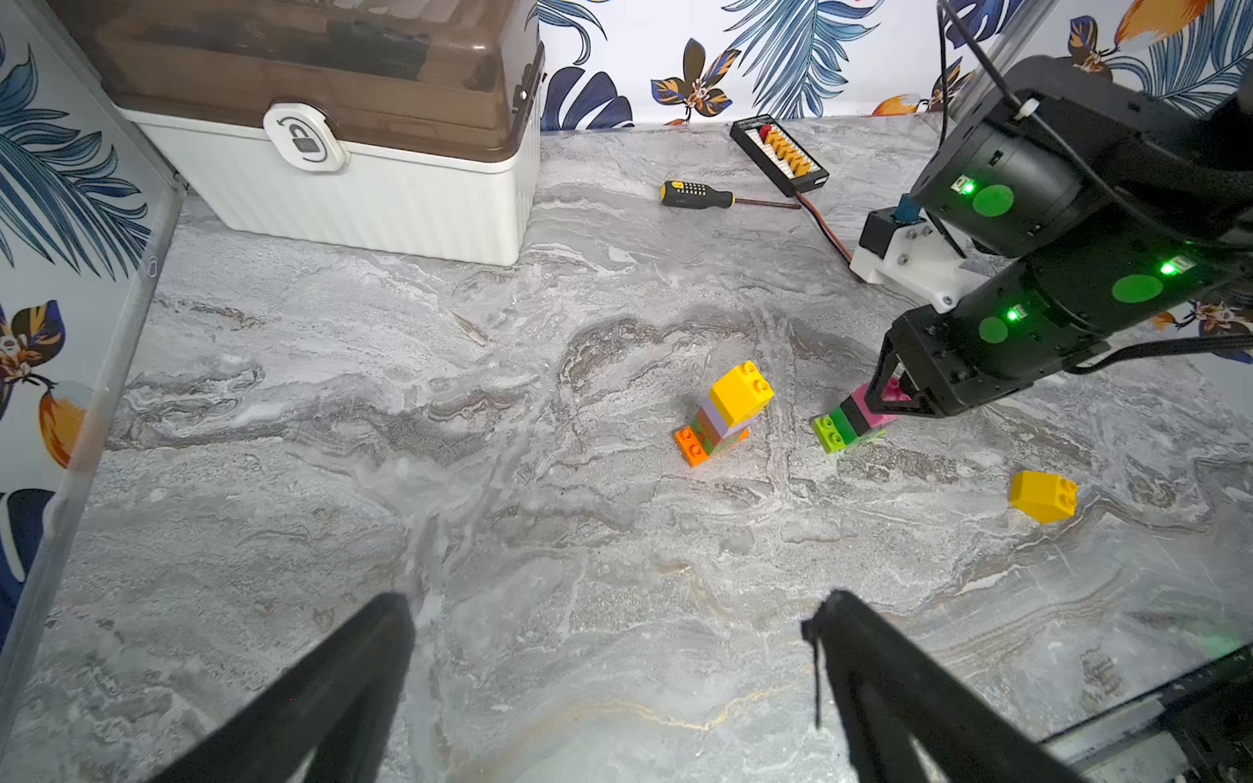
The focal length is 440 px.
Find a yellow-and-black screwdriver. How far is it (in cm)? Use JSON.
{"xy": [680, 194], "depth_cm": 54.0}
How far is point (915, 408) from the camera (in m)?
0.33
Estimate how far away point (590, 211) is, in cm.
53.7
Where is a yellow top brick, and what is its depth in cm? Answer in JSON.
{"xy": [741, 393], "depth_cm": 32.7}
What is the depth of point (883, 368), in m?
0.34
